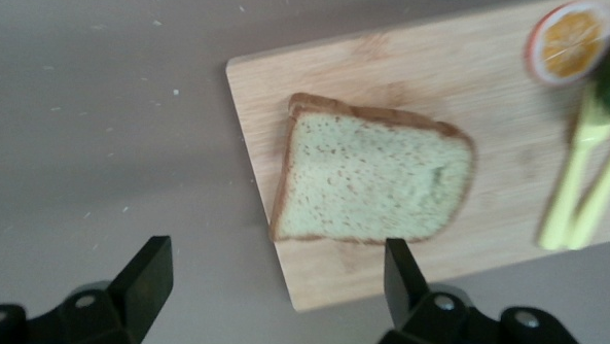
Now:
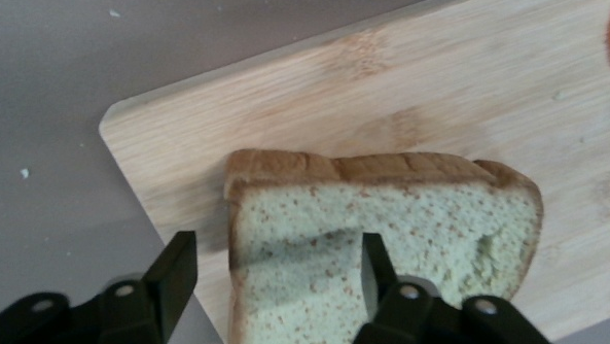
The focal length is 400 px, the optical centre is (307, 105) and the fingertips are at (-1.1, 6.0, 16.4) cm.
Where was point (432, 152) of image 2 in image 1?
[411, 112]
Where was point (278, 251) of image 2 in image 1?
[313, 153]
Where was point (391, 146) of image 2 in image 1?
[385, 104]
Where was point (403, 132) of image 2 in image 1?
[394, 96]
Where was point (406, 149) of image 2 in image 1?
[395, 107]
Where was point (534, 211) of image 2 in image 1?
[470, 156]
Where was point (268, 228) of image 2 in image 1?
[309, 137]
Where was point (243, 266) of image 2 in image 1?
[291, 158]
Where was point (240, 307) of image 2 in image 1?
[285, 185]
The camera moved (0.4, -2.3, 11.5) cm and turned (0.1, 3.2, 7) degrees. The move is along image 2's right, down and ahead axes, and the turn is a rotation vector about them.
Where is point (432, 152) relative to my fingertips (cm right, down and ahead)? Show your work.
Same point in image 1: (411, 112)
Lens distortion: small
With the camera's turn undone = (411, 112) rotated by (-0.1, -3.2, -7) degrees = (388, 101)
Shift in y = 101 - 152 = -51 px
Pixels from centre = 101 - 105 = -4 px
Depth = (focal length · move down - pixels from centre · move ahead) / shift = (400 · (-2.3) - (-4) · 11.5) / (-51) = (-920 - (-46)) / (-51) = -874 / (-51) = 17.1 cm
Right of the camera = (x - centre x) · depth / focal length = (432 - 307) · 17.1 / 400 = 5.3 cm
Down from the camera = (y - centre y) · depth / focal length = (152 - 105) · 17.1 / 400 = 2.0 cm
Offset = (right, down, depth) - fingertips = (5.3, 2.0, 17.1) - (-1.1, 6.0, 16.4) = (6.4, -4.0, 0.7) cm
Between the fingers? no
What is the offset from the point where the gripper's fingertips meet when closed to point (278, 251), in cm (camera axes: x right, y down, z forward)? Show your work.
Same point in image 1: (313, 153)
Lens distortion: small
With the camera's turn undone = (313, 153) rotated by (-0.1, -3.2, -7) degrees = (297, 154)
Shift in y = 154 - 251 = -97 px
Pixels from centre = 154 - 105 = 49 px
Depth = (focal length · move down - pixels from centre · move ahead) / shift = (400 · (-2.3) - 49 · 11.5) / (-97) = (-920 - 563.5) / (-97) = -1483.5 / (-97) = 15.3 cm
Right of the camera = (x - centre x) · depth / focal length = (278 - 307) · 15.3 / 400 = -1.1 cm
Down from the camera = (y - centre y) · depth / focal length = (251 - 105) · 15.3 / 400 = 5.6 cm
Offset = (right, down, depth) - fingertips = (-1.1, 5.6, 15.3) - (-1.1, 6.0, 16.4) = (0.0, -0.4, -1.1) cm
Between the fingers? yes
